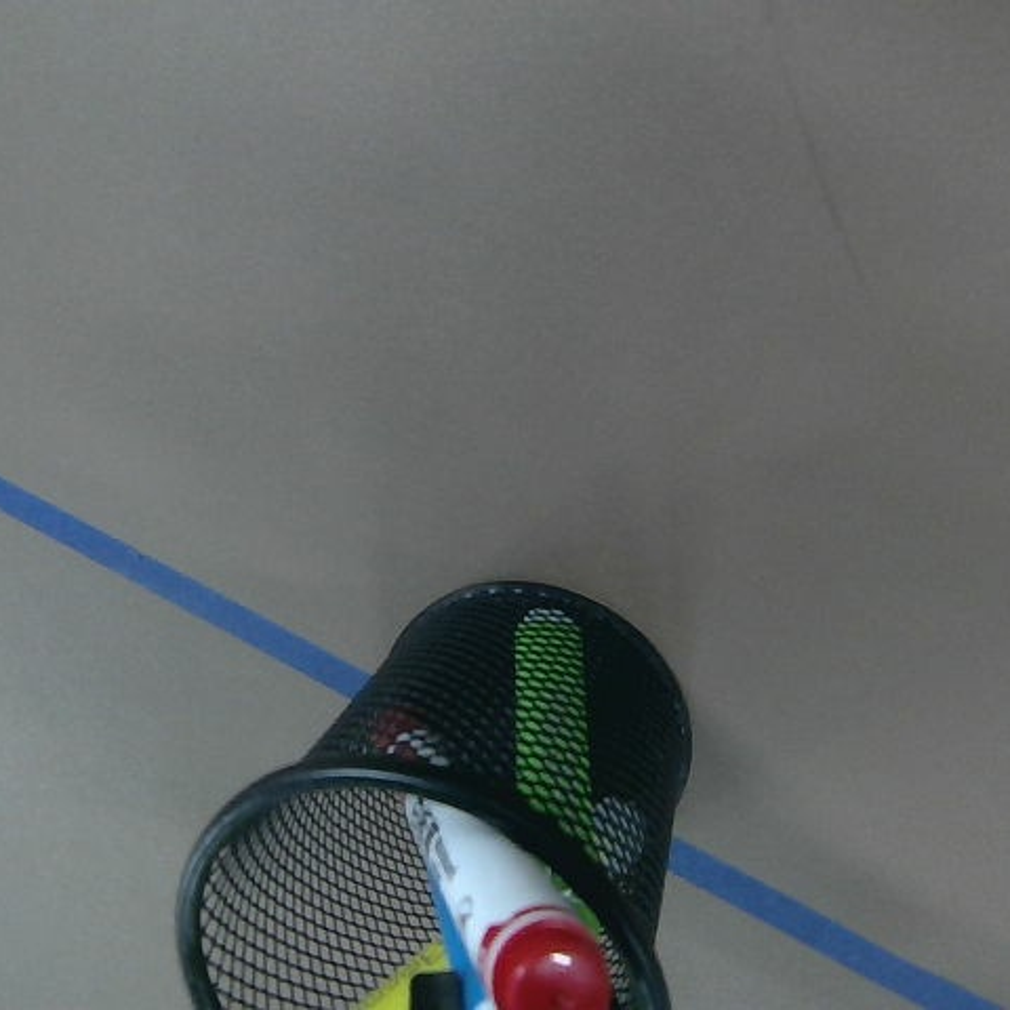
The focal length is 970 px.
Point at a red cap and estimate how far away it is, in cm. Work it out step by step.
Pixel: (546, 958)
Opposite edges: (491, 959), (602, 959)
Span in pixels = 602 - 491 = 111 px
Real span ≈ 1.5 cm
Depth = focal length × real span / span in pixels = 970 × 1.5 / 111 = 13.1 cm
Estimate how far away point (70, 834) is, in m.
0.32
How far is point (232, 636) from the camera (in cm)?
27.6
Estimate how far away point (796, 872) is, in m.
0.24
